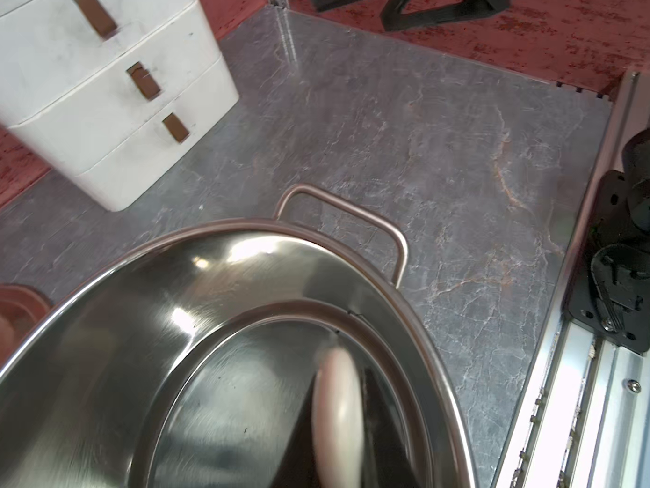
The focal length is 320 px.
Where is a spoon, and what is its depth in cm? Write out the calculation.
Location: (336, 413)
Opposite edges: (311, 419), (362, 417)
Size in the image = √((362 − 311)² + (419 − 417)²) = 51 px
Physical size ≈ 1.2 cm
Depth = focal length × physical size / size in the image = 320 × 1.2 / 51 = 7.5 cm
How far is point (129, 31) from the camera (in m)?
0.38
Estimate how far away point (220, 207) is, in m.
0.44
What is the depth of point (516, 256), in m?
0.36
